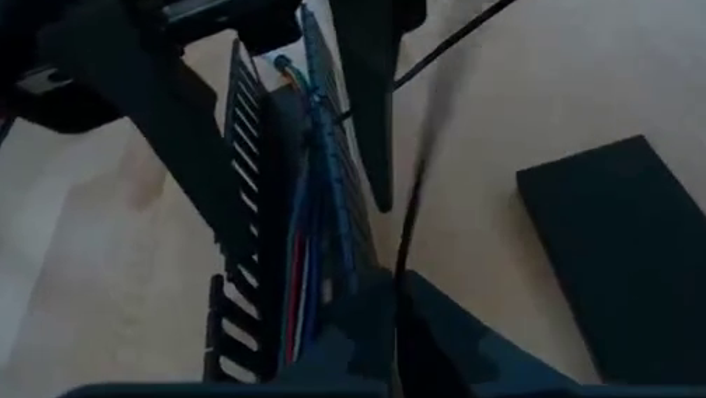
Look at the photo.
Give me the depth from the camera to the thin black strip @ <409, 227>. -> 8.2 in.
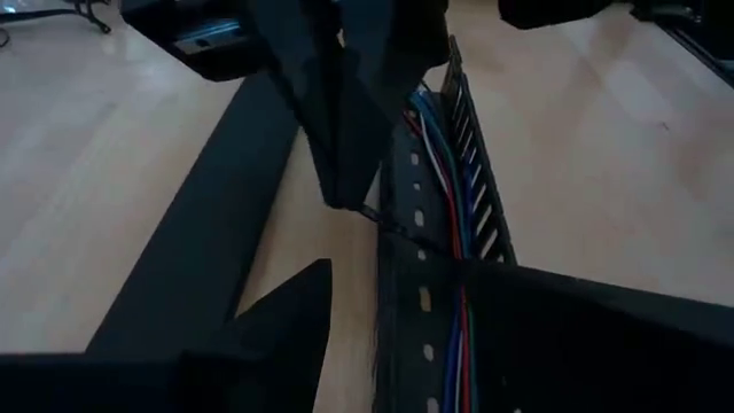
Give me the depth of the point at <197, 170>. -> 8.4 in.
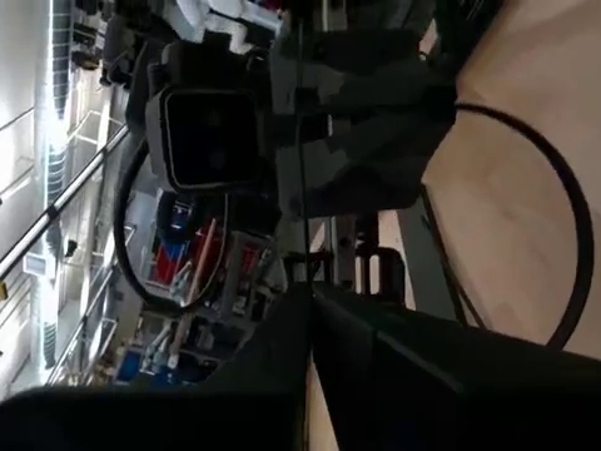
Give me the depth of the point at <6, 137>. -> 139.9 in.
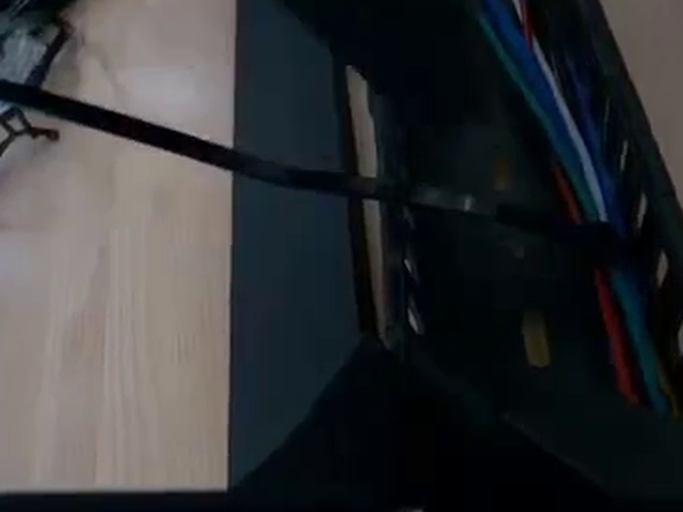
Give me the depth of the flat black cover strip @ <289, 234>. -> 7.8 in.
